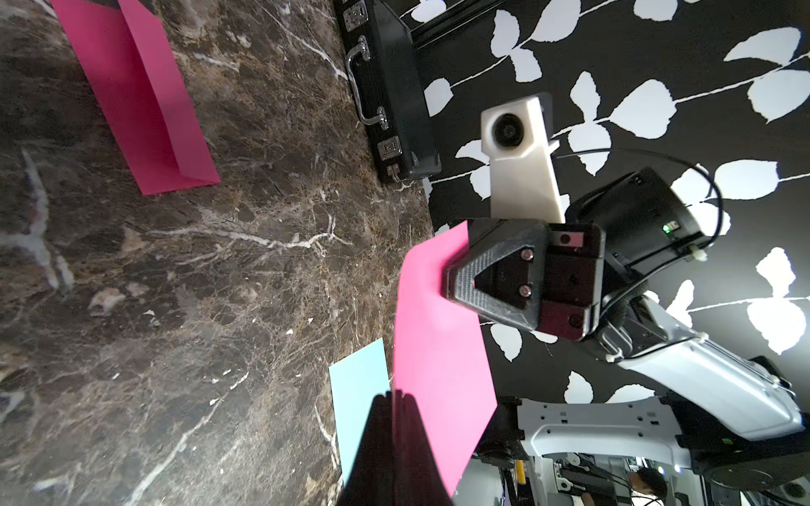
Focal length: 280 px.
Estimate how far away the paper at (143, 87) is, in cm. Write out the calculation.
True size ≈ 6.1 cm
Endpoints: (101, 107), (179, 71)
Size in pixels = sqrt((179 - 101)^2 + (107 - 71)^2) = 86 px
Distance = focal length * true size / size in pixels = 280 * 6.1 / 86 = 19.9 cm
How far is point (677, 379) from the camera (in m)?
0.260
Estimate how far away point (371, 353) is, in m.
0.385
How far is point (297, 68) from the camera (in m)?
0.352
